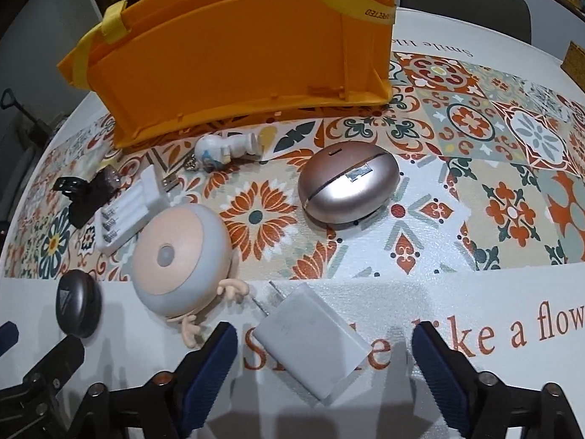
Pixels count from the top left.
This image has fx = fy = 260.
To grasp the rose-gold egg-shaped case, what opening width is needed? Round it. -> About 6 centimetres
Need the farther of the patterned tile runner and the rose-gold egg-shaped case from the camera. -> The patterned tile runner
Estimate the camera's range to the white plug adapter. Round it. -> About 11 centimetres
